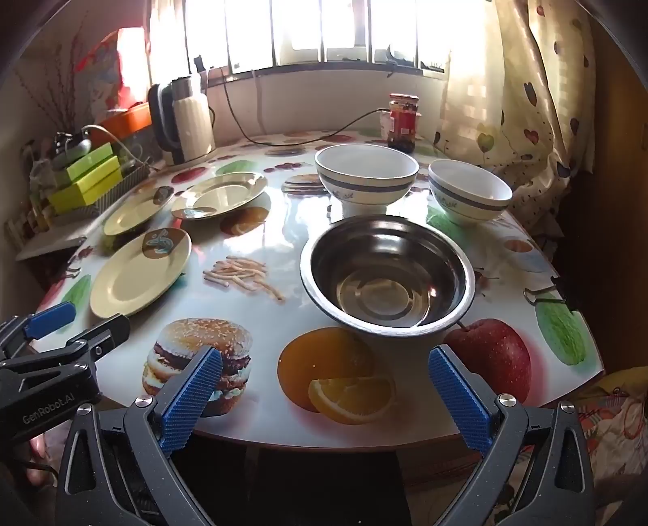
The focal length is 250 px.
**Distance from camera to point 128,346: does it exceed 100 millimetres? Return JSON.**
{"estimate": true}

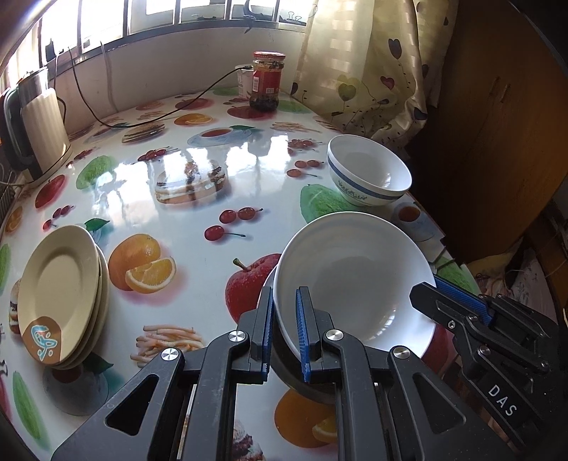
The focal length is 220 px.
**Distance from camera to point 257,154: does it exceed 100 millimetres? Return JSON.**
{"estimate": true}

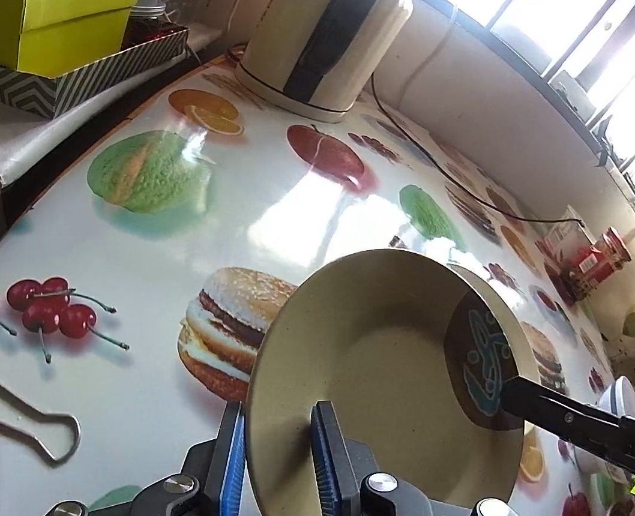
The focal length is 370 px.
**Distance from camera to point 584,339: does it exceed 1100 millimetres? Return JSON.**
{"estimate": false}

